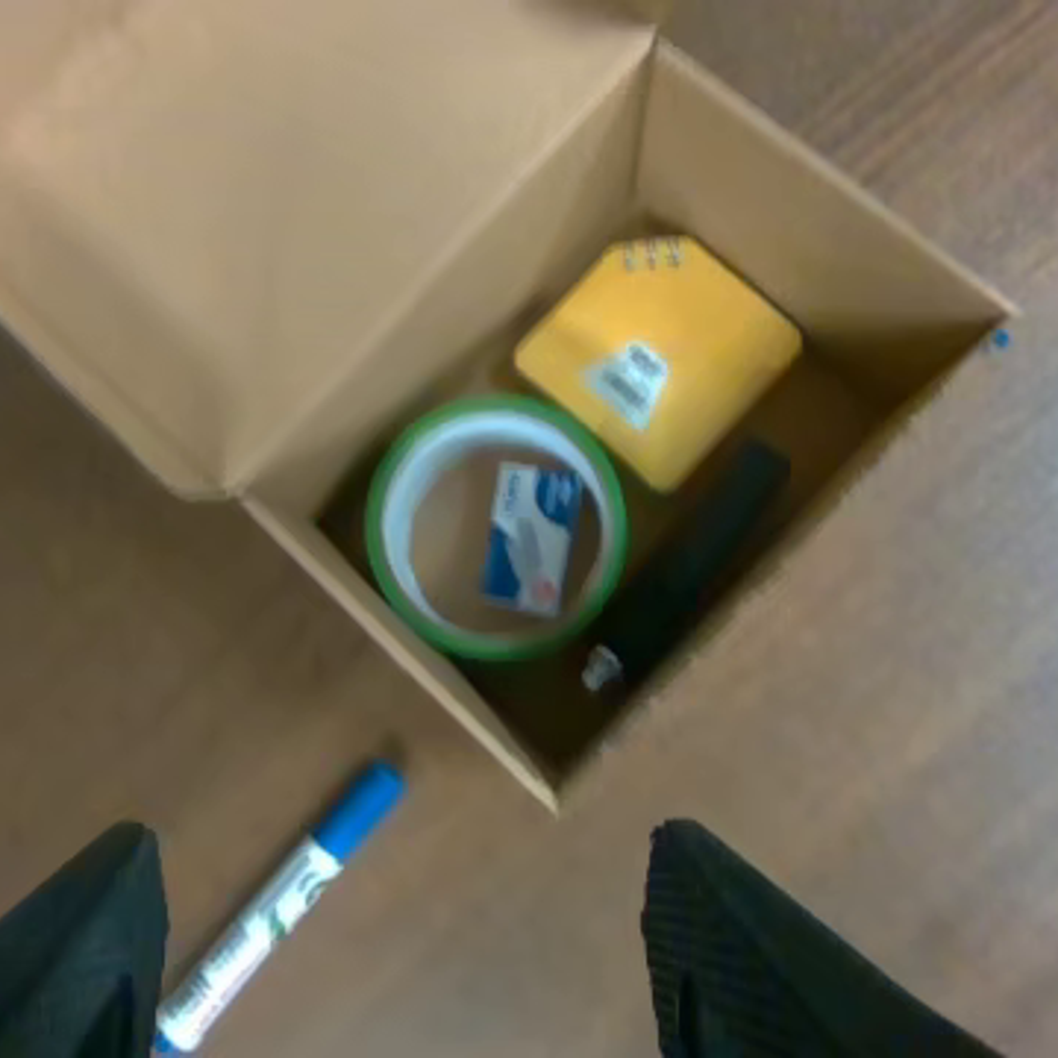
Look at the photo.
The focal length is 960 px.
> If I'm looking through this camera, how far away is the box seen at (x=268, y=201) in centimetres?
29.3 cm.
> Grasp planning: width of the green tape roll in centimetres?
8.8 cm.
